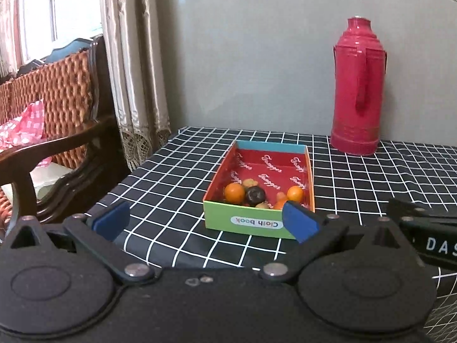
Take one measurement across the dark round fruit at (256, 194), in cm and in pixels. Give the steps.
True span ~ 3.5 cm
Opposite edges: (246, 199), (264, 191)
Span in the image = sqrt((264 - 246)**2 + (199 - 191)**2) = 20 px
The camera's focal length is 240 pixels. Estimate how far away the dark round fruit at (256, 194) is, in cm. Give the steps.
Distance = focal length * true span / span in the image = 240 * 3.5 / 20 = 42.0 cm
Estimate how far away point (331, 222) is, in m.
0.085
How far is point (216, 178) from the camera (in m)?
0.407
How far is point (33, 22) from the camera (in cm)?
114.5
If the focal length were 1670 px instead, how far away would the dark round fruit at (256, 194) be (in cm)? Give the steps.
Distance = focal length * true span / span in the image = 1670 * 3.5 / 20 = 292.2 cm
